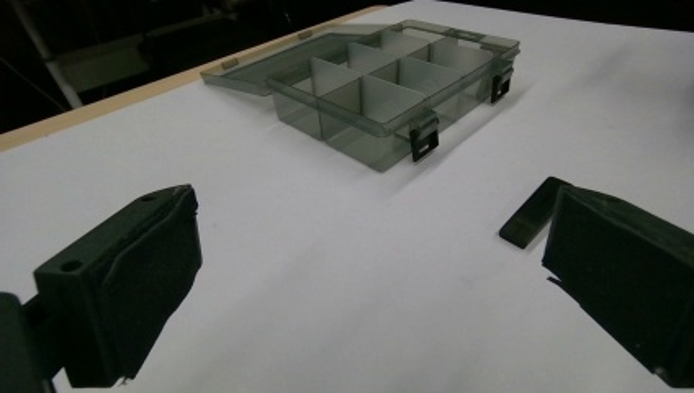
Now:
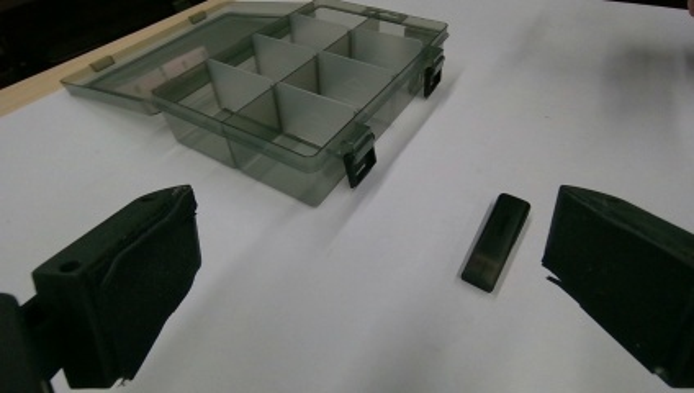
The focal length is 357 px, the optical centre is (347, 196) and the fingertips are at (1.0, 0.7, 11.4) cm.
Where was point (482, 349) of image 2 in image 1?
[508, 287]
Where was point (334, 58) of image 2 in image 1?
[413, 61]
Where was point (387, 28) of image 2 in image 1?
[464, 44]
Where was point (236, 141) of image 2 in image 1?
[325, 112]
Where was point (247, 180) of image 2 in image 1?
[329, 150]
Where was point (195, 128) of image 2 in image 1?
[297, 108]
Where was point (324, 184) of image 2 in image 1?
[392, 156]
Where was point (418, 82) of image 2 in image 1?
[486, 91]
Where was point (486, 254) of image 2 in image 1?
[526, 219]
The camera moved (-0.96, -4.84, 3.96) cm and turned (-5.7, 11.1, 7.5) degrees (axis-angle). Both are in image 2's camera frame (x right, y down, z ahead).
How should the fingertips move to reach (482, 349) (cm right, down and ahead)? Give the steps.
In image 1: (508, 287)
Lens distortion: small
Corrected for the turn = (508, 287) rotated by (5.7, -11.1, -7.5) degrees = (436, 230)
Shift in y = 230 - 349 = -119 px
Pixels from centre = 230 - 196 = 34 px
Depth = (focal length * move down - pixels from centre * move ahead) / shift = (357 * (-4.84) - 34 * 3.96) / (-119) = (-1727.88 - 134.64) / (-119) = -1862.52 / (-119) = 15.7 cm
Right of the camera = (x - centre x) * depth / focal length = (482 - 347) * 15.7 / 357 = 5.9 cm
Down from the camera = (y - centre y) * depth / focal length = (349 - 196) * 15.7 / 357 = 6.7 cm
From the fingertips = (right, down, depth) - fingertips = (5.9, 6.7, 15.7) - (1.0, 0.7, 11.4) = (4.9, 6.0, 4.3) cm
Between the fingers? no
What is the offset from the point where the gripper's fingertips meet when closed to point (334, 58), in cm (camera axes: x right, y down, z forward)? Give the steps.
In image 1: (413, 61)
Lens distortion: small
Corrected for the turn = (413, 61) rotated by (5.7, -11.1, -7.5) degrees = (324, 17)
Shift in y = 17 - 58 = -41 px
Pixels from centre = 17 - 196 = -179 px
Depth = (focal length * move down - pixels from centre * move ahead) / shift = (357 * (-4.84) - (-179) * 3.96) / (-41) = (-1727.88 - (-708.84)) / (-41) = -1019.04 / (-41) = 24.9 cm
Right of the camera = (x - centre x) * depth / focal length = (334 - 347) * 24.9 / 357 = -0.9 cm
Down from the camera = (y - centre y) * depth / focal length = (58 - 196) * 24.9 / 357 = -9.6 cm
From the fingertips = (right, down, depth) - fingertips = (-0.9, -9.6, 24.9) - (1.0, 0.7, 11.4) = (-1.9, -10.3, 13.5) cm
Between the fingers? no
